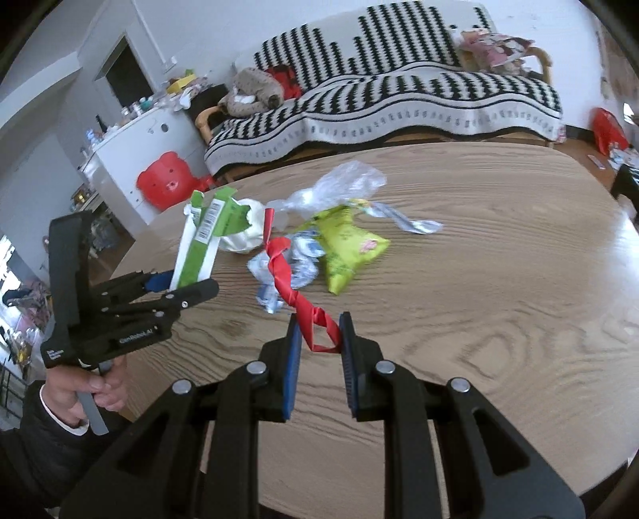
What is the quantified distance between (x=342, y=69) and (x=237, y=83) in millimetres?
618

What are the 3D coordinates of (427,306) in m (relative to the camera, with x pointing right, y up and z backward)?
(0.096, -0.041, -0.205)

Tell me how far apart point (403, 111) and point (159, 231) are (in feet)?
2.878

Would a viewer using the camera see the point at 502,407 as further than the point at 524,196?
No

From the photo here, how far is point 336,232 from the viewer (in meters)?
0.241

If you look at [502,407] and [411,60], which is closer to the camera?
[502,407]

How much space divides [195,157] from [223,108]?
533 mm

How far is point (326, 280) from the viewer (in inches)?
10.49

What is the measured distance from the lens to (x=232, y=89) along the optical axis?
109.2 centimetres

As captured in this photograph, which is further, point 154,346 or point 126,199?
point 126,199

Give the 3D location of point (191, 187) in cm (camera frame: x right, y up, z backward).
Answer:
(-75.9, 43.4, -125.0)

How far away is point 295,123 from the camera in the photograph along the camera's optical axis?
0.858m

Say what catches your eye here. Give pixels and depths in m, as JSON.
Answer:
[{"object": "twisted red ribbon", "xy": [282, 271], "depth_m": 0.123}, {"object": "wooden worktop", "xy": [499, 300], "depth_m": 0.178}]

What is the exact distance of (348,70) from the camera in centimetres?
101.8

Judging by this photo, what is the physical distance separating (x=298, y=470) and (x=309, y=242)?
0.215m

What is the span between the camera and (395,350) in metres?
0.190

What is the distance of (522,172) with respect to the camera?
10.46 inches

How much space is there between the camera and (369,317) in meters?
0.219
